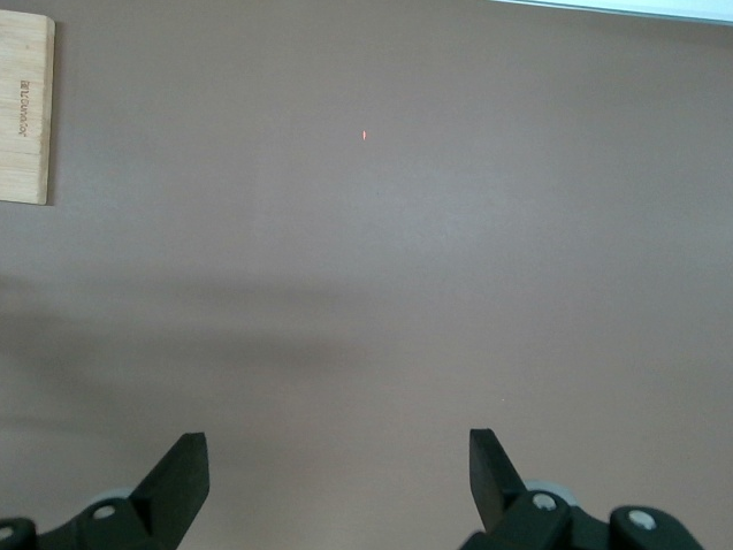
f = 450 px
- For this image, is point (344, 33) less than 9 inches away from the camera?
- no
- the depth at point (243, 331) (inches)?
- Point (243, 331) appears at a camera distance of 24.1 inches.
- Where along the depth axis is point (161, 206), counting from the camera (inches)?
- In this image, the depth of point (161, 206) is roughly 23.6 inches.
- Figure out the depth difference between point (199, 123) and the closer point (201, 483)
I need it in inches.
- Relative to the camera, point (199, 123) is deeper than point (201, 483) by 17.7 inches.
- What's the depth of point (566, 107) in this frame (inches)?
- The image puts point (566, 107) at a depth of 23.6 inches.
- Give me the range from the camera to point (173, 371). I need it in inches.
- The depth of point (173, 371) is 24.2 inches.
